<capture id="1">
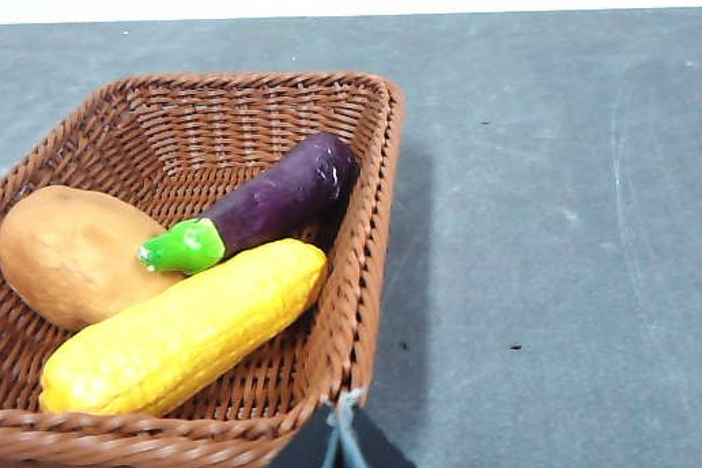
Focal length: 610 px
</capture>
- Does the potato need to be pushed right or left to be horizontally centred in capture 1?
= right
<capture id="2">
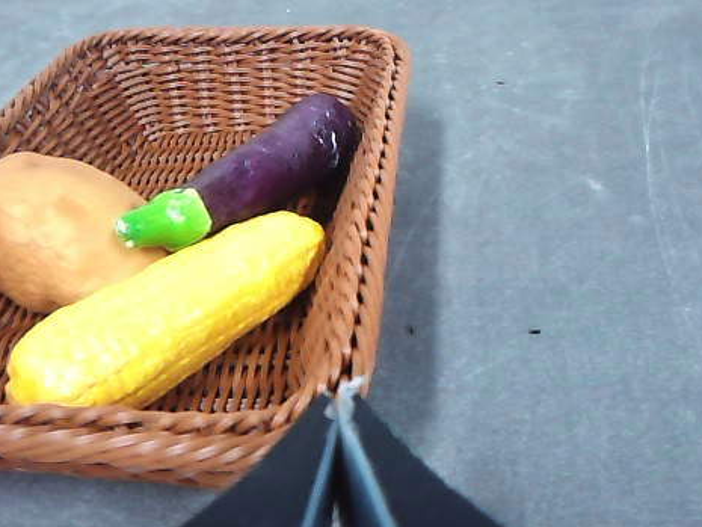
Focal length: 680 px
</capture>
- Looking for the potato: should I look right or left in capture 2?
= left
